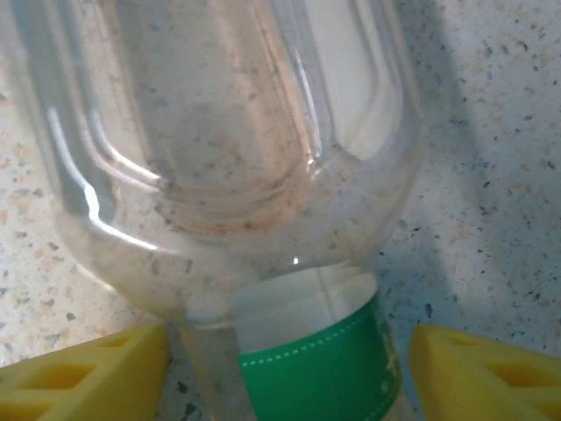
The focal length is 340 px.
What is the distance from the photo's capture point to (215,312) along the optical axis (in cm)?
9.8

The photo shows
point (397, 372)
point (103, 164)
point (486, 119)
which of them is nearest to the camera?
point (397, 372)

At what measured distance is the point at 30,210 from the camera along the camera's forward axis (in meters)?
0.090

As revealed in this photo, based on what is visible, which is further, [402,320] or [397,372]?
[402,320]

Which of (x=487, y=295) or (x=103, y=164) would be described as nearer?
(x=103, y=164)

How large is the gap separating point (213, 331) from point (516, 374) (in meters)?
0.074

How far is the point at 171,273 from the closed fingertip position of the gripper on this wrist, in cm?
3.7

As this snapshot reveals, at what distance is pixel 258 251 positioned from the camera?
0.328ft

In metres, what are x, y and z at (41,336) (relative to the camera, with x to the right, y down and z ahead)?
(-0.064, 0.033, 0.090)

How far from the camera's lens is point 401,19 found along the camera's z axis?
108 mm

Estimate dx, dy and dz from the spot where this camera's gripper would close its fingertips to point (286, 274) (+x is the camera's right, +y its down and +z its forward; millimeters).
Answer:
(0, -17, 8)

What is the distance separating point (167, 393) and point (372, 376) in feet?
0.213

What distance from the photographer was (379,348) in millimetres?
61

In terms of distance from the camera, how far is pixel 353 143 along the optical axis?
0.105 m

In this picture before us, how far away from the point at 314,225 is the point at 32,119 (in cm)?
8.2

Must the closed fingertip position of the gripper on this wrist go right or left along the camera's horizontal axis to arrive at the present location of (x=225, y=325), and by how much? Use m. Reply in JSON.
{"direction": "left", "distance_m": 0.017}

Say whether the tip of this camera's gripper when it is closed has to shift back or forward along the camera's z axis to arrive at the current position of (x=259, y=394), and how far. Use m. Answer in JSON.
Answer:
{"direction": "back", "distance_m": 0.040}

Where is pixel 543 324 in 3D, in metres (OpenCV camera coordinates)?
(0.090, 0.038, 0.117)

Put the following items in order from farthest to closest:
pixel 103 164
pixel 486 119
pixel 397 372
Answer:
pixel 486 119 → pixel 103 164 → pixel 397 372

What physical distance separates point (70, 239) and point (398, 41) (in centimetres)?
11.3

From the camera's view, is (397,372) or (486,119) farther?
(486,119)

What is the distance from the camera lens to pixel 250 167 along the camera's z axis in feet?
0.327

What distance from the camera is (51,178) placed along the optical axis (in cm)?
9.1

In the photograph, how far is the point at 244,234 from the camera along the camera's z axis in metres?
0.099

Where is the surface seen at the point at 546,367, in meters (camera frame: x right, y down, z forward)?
(0.052, 0.030, 0.066)

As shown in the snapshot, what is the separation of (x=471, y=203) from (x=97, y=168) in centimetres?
11.4

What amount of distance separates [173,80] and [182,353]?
7.7 centimetres
